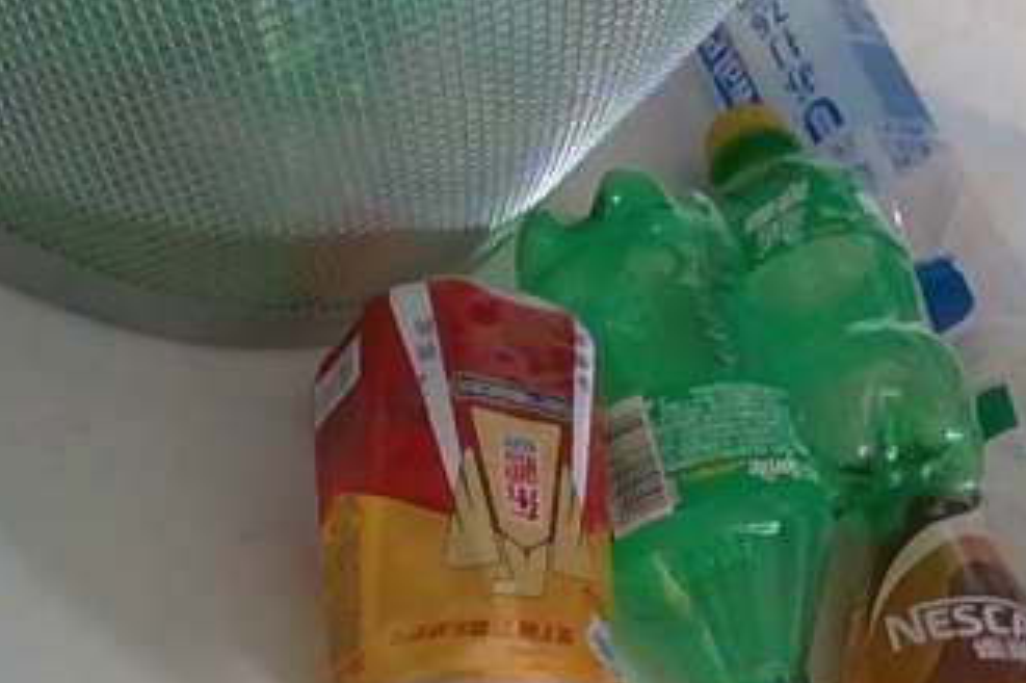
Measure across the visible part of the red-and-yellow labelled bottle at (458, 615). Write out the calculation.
Real span: about 5.6 cm
Edge pixels: (324, 621), (608, 609)
Apparent span = sqrt((608 - 324)^2 + (621 - 609)^2) = 284 px
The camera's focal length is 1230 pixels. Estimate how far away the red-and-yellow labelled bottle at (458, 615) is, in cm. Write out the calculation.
Distance from the camera = focal length * real span / apparent span = 1230 * 5.6 / 284 = 24.3 cm
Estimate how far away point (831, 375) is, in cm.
32.8
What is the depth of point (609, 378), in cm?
29.8
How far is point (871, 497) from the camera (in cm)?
33.4
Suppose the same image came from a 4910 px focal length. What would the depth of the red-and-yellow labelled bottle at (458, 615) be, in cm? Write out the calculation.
Distance from the camera = focal length * real span / apparent span = 4910 * 5.6 / 284 = 96.8 cm
